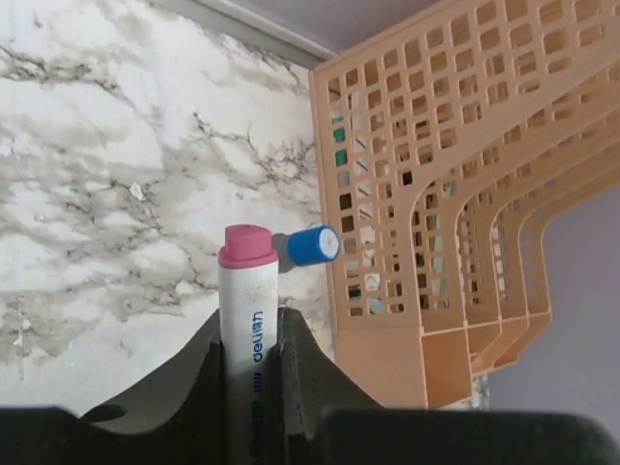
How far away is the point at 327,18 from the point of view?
1.558ft

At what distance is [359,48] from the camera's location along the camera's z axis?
17.76 inches

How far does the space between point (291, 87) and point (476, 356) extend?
0.338 metres

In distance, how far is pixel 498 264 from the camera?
58.3 centimetres

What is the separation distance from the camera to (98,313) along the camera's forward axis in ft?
0.951

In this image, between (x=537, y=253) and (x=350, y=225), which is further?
(x=537, y=253)

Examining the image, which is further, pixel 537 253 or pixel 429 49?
pixel 537 253

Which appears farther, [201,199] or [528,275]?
[528,275]

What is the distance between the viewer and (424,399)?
15.10 inches

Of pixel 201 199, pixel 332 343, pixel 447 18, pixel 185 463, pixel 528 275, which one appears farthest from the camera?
pixel 528 275

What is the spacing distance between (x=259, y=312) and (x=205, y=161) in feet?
0.942

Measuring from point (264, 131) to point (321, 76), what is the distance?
0.312ft

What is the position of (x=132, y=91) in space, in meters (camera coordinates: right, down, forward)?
(-0.122, -0.097, 0.335)

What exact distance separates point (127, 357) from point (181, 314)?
1.91 inches

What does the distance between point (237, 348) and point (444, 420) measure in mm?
75

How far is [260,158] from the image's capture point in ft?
1.372

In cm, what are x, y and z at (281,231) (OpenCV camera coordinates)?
(-2.5, 0.0, 41.9)

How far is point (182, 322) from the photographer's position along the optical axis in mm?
333

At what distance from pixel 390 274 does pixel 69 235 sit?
0.820 feet

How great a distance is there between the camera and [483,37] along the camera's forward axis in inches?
14.97

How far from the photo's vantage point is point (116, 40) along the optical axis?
0.332m

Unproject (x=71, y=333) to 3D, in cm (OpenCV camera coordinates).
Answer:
(-13.9, 5.9, 27.5)

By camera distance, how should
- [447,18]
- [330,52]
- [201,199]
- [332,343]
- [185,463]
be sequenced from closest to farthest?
1. [185,463]
2. [201,199]
3. [447,18]
4. [332,343]
5. [330,52]
